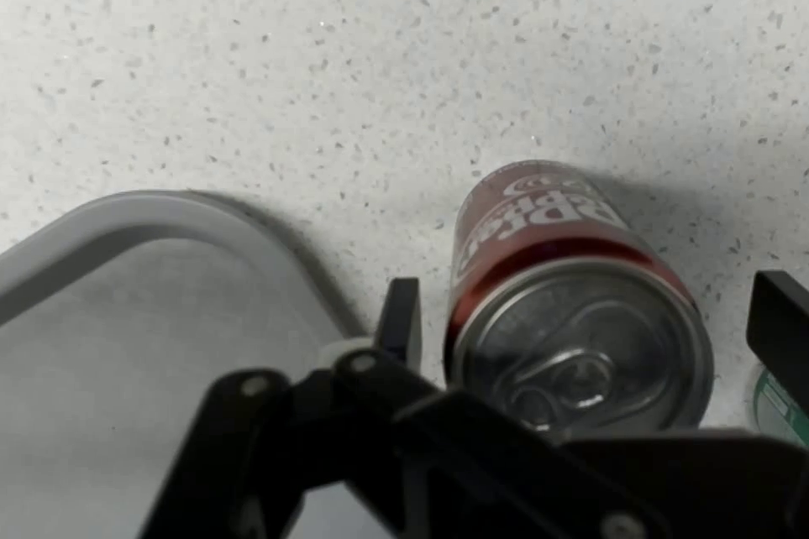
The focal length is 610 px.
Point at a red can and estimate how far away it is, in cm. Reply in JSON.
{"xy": [578, 347], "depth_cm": 12.9}
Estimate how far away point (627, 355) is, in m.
0.13
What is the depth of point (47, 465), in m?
0.25
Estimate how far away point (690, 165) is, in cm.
21.8
